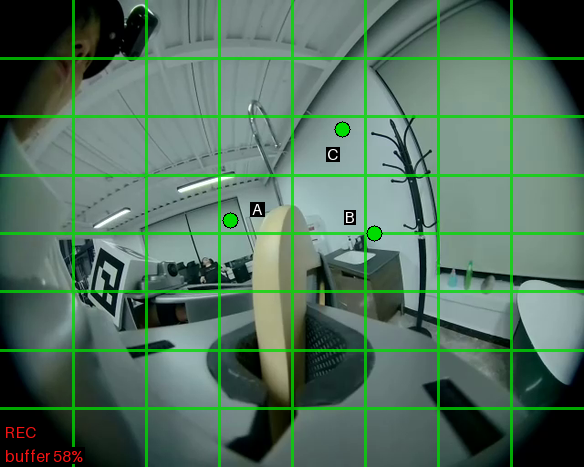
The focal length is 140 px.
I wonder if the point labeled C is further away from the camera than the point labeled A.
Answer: nope
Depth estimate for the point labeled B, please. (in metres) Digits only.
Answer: 1.39
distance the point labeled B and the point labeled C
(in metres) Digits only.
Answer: 1.23
